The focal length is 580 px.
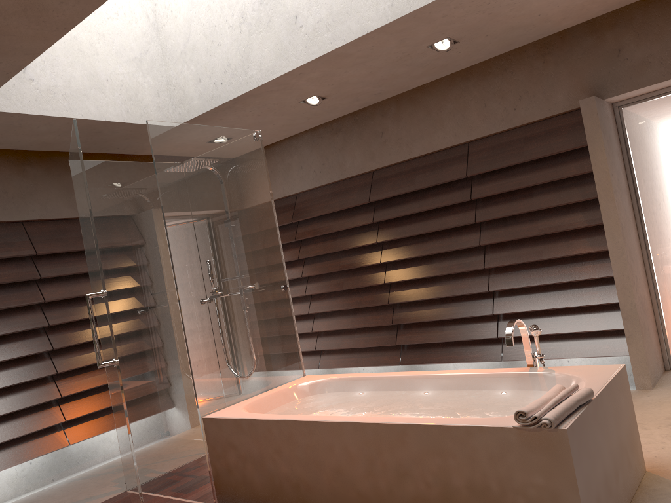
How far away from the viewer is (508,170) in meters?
4.58

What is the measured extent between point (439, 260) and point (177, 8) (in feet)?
9.53

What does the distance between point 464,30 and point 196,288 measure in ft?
7.54

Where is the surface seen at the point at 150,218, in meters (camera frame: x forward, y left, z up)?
(4.23, 1.35, 0.24)

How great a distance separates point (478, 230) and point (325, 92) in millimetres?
1662

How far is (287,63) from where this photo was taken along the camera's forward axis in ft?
12.5

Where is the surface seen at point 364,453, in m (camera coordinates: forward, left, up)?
(2.55, -0.13, -0.89)

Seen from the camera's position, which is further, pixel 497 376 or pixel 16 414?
pixel 16 414

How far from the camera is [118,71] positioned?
14.0ft

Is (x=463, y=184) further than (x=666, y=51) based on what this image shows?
Yes

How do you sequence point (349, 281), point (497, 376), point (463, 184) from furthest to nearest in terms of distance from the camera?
point (349, 281)
point (463, 184)
point (497, 376)

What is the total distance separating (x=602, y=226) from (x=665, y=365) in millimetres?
1119

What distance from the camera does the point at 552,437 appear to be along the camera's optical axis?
2027 mm

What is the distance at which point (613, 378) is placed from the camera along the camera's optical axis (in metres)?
2.52

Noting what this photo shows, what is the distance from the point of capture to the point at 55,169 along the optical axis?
4863 mm

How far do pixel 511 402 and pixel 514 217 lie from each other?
220 cm

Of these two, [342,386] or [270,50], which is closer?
[342,386]

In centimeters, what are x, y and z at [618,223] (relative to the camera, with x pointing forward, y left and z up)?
(389, -189, 19)

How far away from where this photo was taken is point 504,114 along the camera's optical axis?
4.55m

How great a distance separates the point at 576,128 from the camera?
167 inches

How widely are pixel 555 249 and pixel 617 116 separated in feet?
3.52

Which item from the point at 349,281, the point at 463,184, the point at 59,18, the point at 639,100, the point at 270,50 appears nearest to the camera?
the point at 59,18

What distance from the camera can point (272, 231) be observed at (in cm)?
392
